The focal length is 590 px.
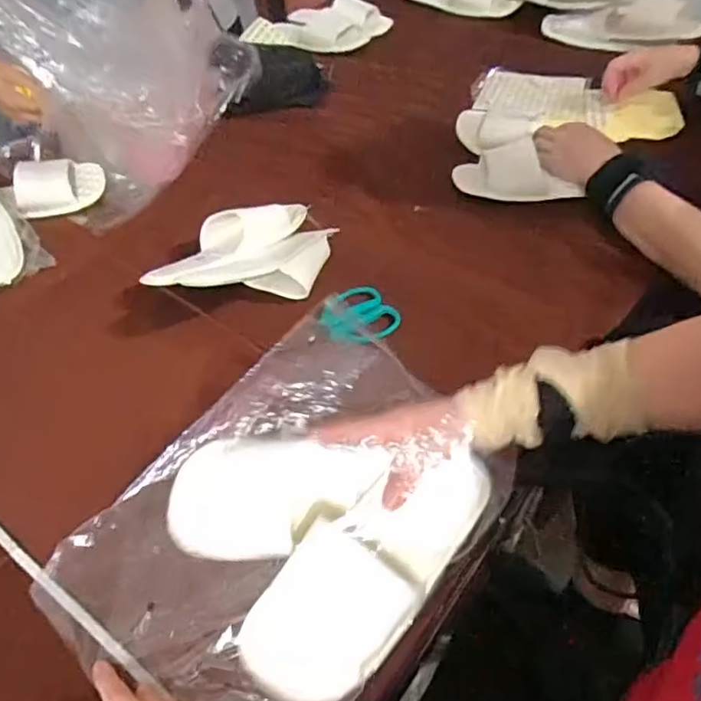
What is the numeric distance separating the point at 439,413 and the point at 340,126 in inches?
28.18

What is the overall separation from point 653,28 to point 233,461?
1.184 meters

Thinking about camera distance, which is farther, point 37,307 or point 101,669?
point 37,307

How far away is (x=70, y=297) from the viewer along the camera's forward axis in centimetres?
76.2

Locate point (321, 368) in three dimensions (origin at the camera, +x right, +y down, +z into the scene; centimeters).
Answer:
(-2.8, 1.8, 57.6)

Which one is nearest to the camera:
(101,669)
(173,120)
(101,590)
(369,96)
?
(101,669)

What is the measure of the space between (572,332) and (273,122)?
0.610 metres

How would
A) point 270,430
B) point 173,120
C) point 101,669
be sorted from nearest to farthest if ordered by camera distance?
1. point 101,669
2. point 270,430
3. point 173,120

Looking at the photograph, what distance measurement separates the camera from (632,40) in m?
1.188

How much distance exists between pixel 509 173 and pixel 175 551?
674 millimetres

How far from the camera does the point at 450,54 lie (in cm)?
122.1

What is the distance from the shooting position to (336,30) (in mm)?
1237

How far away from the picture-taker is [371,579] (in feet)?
1.417

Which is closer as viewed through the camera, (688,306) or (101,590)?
(101,590)

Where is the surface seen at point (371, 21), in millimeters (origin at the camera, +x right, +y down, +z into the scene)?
(44, -675, 1283)

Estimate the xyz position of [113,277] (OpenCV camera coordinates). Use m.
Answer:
(-0.308, -0.093, 0.778)

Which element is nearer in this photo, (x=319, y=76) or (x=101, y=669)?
(x=101, y=669)

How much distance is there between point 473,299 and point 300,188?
343 mm

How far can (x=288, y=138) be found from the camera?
99.8 centimetres

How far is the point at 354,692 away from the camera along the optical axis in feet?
1.342

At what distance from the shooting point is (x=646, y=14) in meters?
1.192

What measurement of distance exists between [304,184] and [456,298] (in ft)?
1.088

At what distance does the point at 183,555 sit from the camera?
1.592 ft
